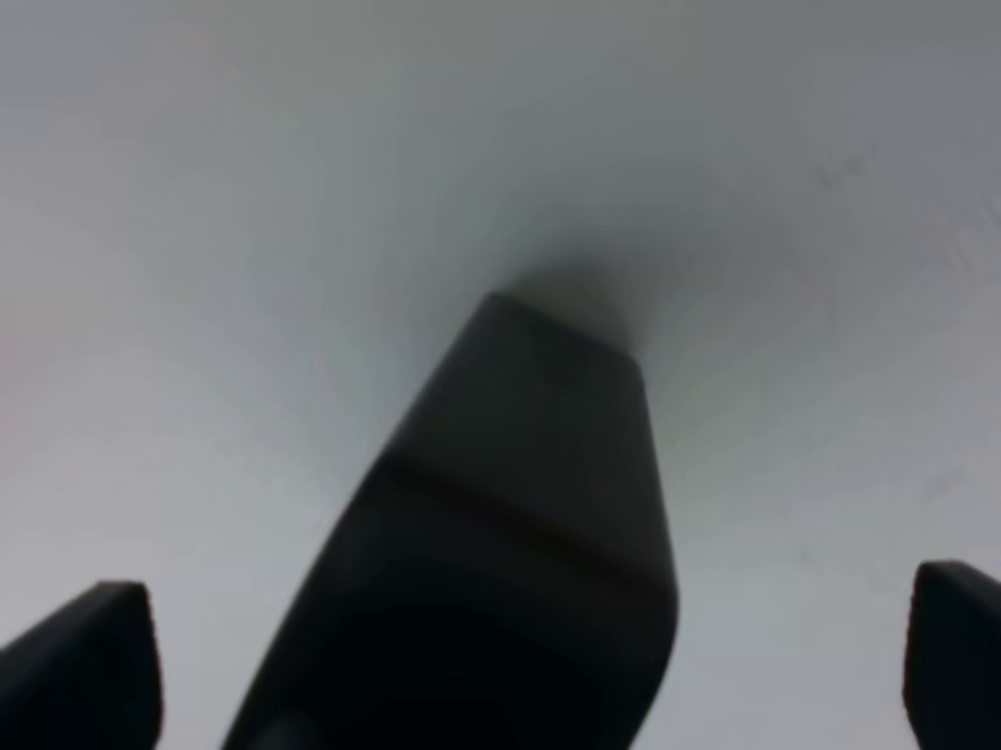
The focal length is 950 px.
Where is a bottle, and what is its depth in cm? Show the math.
Pixel: (516, 516)
Opposite edges: (346, 510), (663, 674)
Apparent span = √((663 - 346)² + (674 - 510)²) = 357 px
Physical span ≈ 3.4 cm
Depth = focal length × physical span / apparent span = 950 × 3.4 / 357 = 9.0 cm
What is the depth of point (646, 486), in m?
0.116
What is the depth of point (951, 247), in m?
0.178
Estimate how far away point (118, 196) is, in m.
0.186
